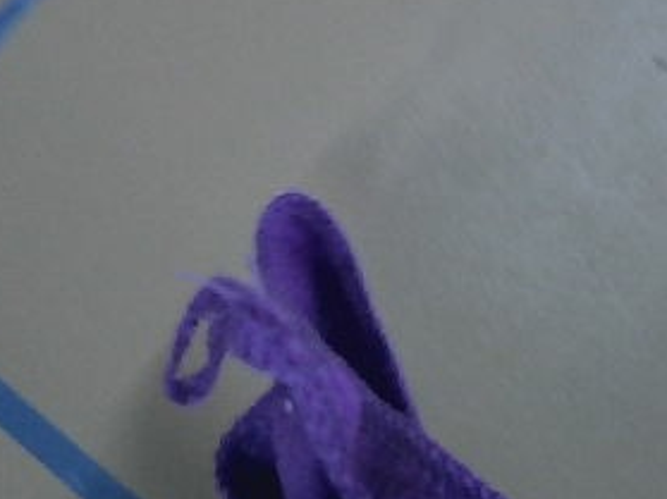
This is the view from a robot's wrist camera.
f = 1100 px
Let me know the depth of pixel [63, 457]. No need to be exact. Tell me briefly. The camera sees pixel [63, 457] at a depth of 13 in.
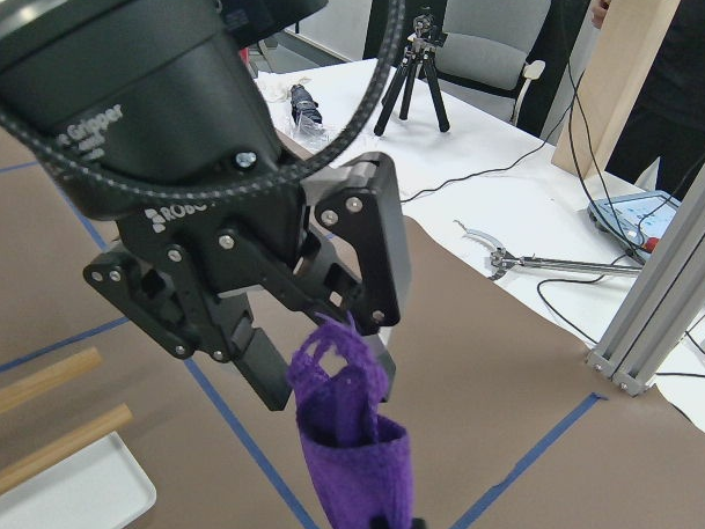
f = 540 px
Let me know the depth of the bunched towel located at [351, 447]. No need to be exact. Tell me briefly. The camera sees the bunched towel located at [351, 447] at a depth of 6 in.
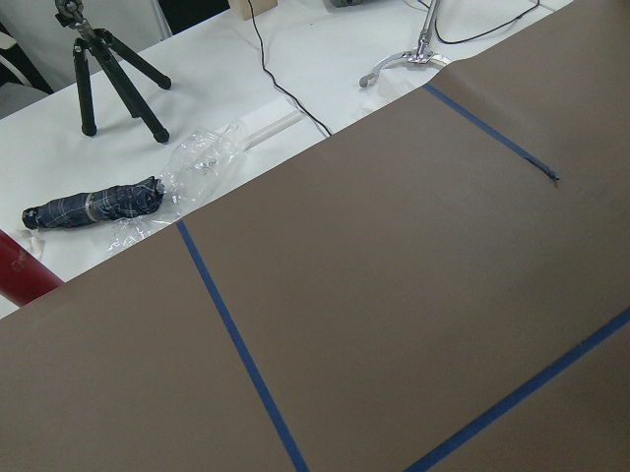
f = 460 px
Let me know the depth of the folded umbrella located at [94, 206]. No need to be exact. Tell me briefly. The camera sees the folded umbrella located at [94, 206] at a depth of 28 in.
